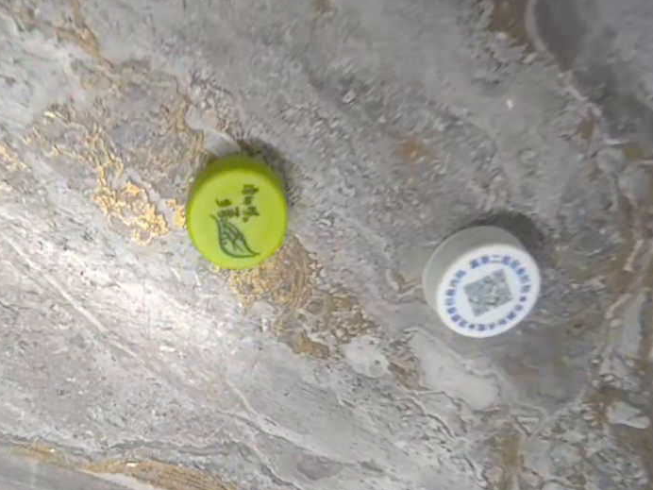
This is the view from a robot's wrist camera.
Query: Give the depth of the yellow-green cap @ (237, 224) relative to the camera. Use centimeters. Just the number.
Result: 18.6
Query: Give the depth of the white cap @ (487, 293) relative to the camera. Use centimeters. Just the number.
Result: 20.8
Query: Give the depth of the spot at pixel (525, 307) relative to the camera. Use centimeters. Just the number.
Result: 21.2
